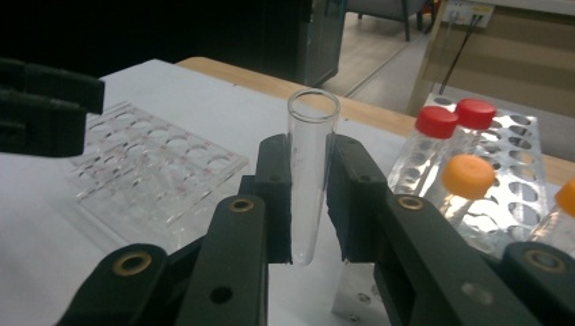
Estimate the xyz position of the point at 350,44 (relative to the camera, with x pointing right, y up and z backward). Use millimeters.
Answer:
(638, 1193, -2962)

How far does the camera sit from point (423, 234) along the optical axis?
61 mm

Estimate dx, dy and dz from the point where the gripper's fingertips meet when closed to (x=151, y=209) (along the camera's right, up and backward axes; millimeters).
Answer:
(-97, -24, -77)

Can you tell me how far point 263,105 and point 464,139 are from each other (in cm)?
31.0

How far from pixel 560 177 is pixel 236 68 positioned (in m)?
0.545

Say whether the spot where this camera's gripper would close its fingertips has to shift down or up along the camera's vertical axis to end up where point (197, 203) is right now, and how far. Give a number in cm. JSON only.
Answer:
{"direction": "down", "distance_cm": 2.0}

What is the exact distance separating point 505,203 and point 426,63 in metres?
1.393

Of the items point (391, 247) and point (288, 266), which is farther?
point (288, 266)

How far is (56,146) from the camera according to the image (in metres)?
0.128

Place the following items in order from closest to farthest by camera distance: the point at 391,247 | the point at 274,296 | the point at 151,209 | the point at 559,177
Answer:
the point at 391,247
the point at 151,209
the point at 274,296
the point at 559,177

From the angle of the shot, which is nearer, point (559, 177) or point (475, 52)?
point (559, 177)

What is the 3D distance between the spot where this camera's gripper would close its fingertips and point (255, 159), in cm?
23.4

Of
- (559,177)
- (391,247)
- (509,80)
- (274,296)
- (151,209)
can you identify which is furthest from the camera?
(509,80)

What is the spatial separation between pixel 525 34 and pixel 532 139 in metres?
1.207

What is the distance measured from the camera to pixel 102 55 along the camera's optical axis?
0.927 meters

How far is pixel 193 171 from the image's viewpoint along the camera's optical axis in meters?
0.217

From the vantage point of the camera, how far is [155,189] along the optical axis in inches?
7.97

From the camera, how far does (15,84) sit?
16.5 cm

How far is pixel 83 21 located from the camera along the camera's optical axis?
2.801 feet

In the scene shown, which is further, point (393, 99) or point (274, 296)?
point (393, 99)

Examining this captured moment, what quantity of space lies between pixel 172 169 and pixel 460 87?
1468 mm

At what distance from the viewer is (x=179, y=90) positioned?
0.472m

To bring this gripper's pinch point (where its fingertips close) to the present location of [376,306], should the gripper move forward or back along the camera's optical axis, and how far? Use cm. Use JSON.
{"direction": "forward", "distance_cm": 6.4}

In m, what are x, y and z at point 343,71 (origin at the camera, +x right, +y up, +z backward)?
(0.458, 0.739, -2.384)

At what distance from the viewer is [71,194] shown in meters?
0.289

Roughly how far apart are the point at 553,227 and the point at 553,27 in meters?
1.368

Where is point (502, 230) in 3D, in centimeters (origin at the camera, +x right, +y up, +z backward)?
(13.0, -4.1, -17.7)
